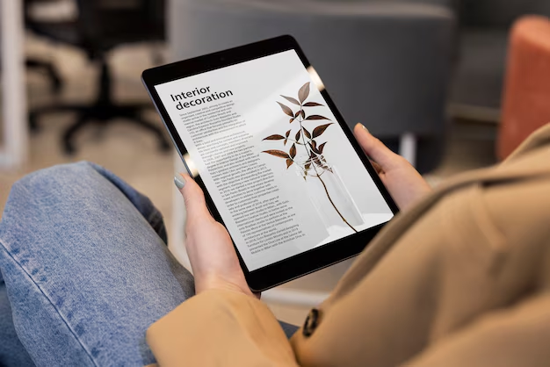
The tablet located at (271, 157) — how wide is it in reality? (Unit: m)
0.150 meters
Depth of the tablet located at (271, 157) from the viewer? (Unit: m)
0.964 meters
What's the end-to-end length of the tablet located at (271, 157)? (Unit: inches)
9.3 inches
